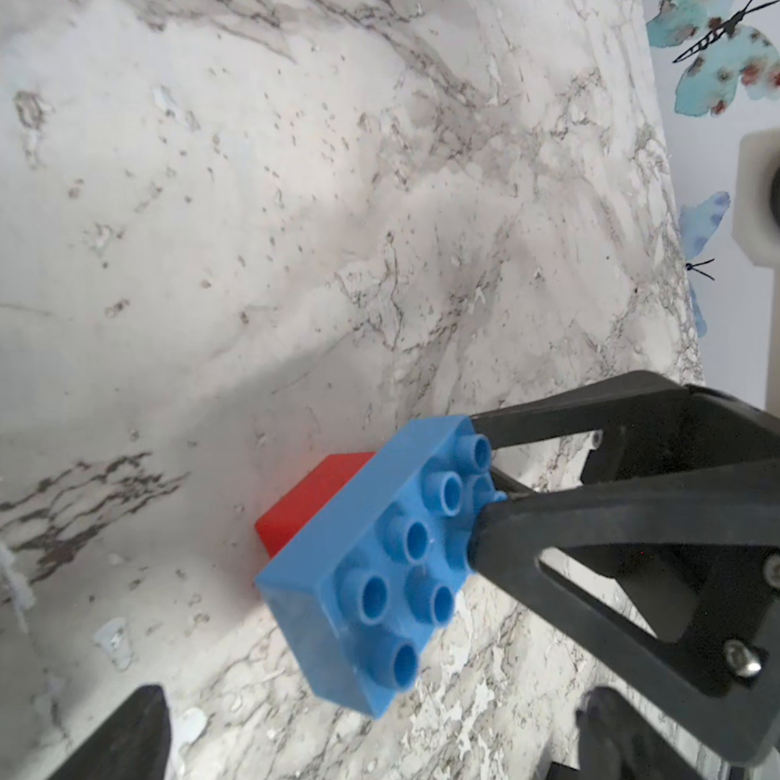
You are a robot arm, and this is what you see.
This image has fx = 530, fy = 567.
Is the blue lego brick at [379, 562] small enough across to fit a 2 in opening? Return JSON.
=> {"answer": true}
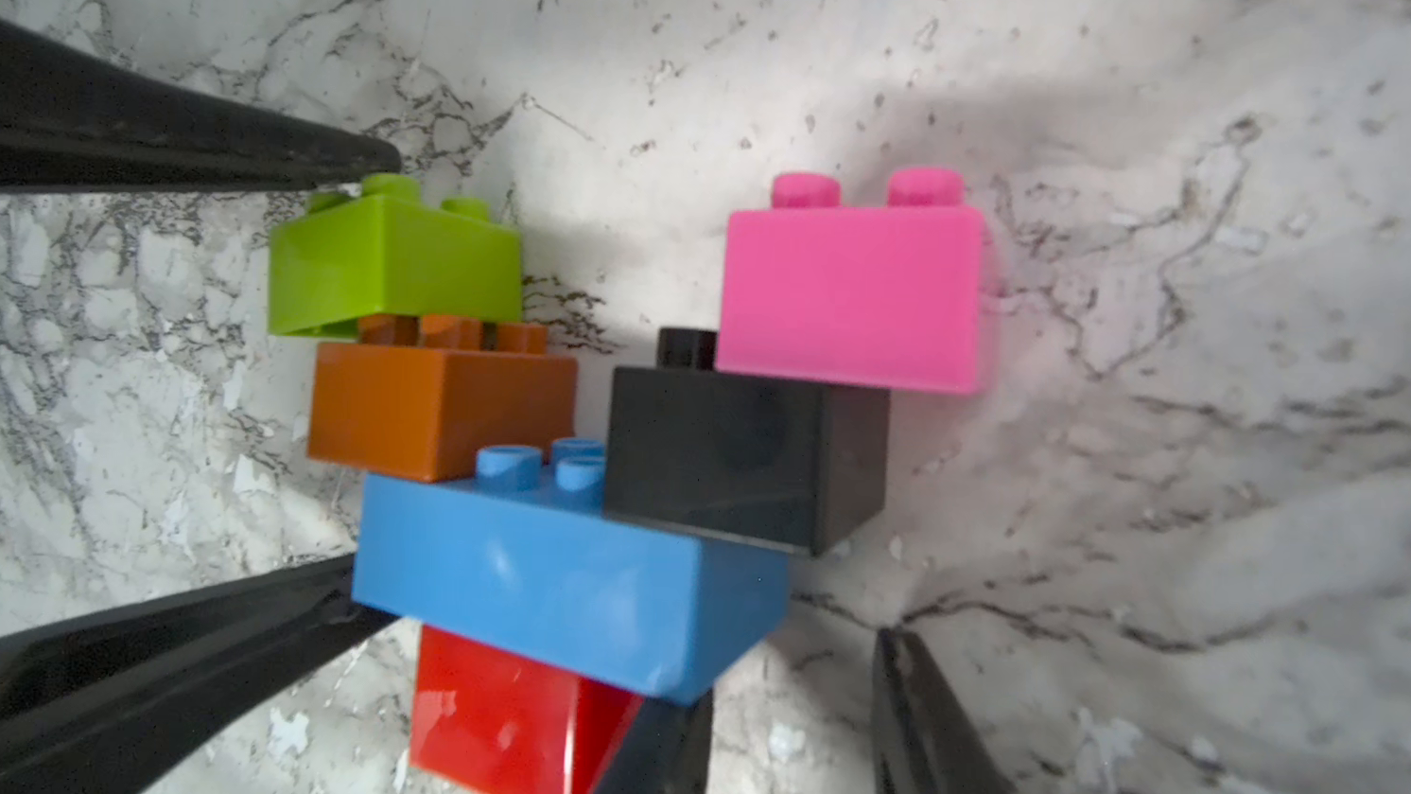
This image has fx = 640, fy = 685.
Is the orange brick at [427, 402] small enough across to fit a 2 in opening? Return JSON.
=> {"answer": true}
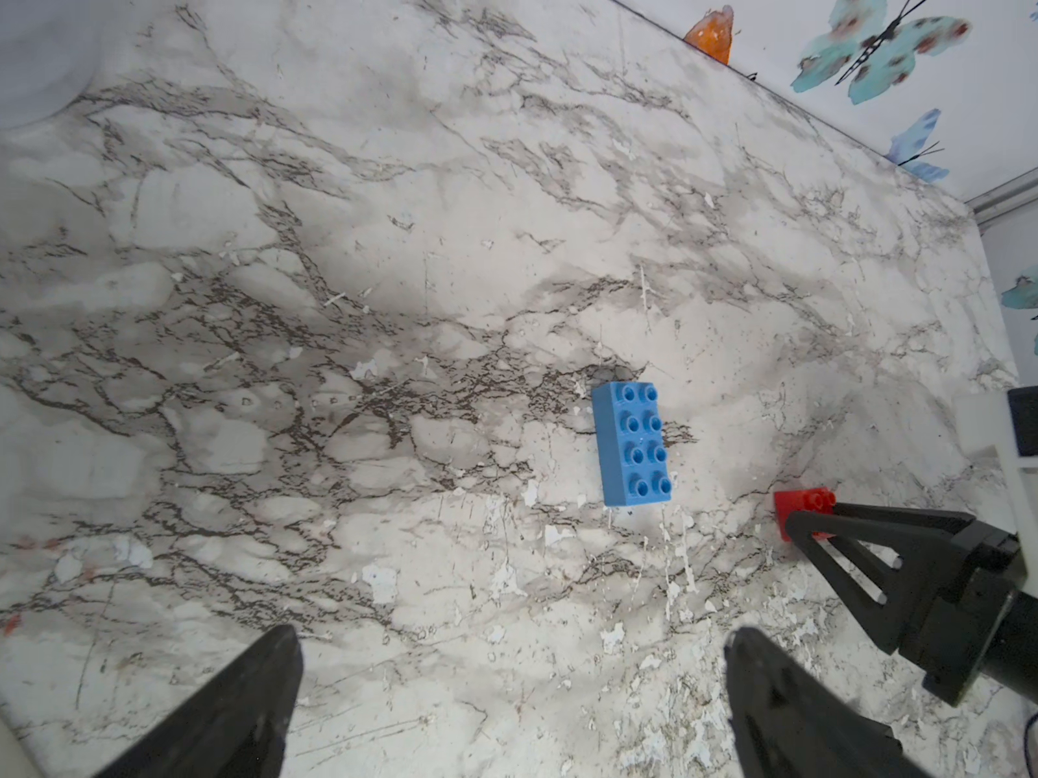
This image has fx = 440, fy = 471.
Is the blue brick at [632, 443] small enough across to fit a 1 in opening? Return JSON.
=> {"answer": false}
